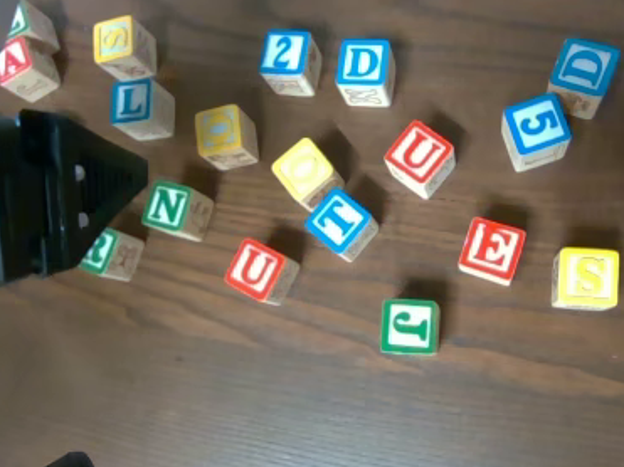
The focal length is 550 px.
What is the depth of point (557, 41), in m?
0.338
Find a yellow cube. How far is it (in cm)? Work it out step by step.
Pixel: (584, 267)
Opposite edges: (554, 278), (618, 278)
Apparent span = 618 - 554 = 64 px
Physical span ≈ 3.3 cm
Distance from the camera = focal length * physical span / apparent span = 550 * 3.3 / 64 = 28.4 cm
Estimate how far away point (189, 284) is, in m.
0.371
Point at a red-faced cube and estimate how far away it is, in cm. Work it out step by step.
Pixel: (493, 244)
Opposite edges: (464, 241), (519, 259)
Apparent span = sqrt((519 - 464)^2 + (259 - 241)^2) = 58 px
Physical span ≈ 3.1 cm
Distance from the camera = focal length * physical span / apparent span = 550 * 3.1 / 58 = 29.4 cm
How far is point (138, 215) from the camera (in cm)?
38.6
